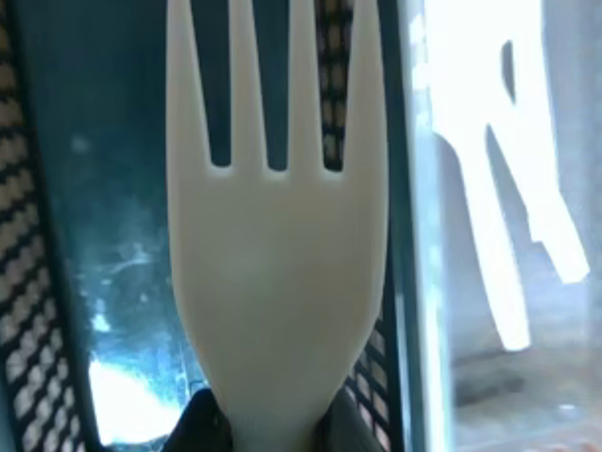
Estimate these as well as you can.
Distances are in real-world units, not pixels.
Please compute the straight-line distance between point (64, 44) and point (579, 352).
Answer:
I get 0.265 m.
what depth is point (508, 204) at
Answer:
Depth: 0.282 m.
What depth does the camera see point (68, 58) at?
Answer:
It's about 0.222 m away.
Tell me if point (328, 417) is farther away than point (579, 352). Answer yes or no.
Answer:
no
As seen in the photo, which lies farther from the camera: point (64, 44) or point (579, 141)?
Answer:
Point (579, 141).
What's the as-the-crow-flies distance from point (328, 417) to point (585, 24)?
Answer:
Estimated: 0.247 m.
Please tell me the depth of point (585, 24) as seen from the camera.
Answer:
I'd say 0.272 m.
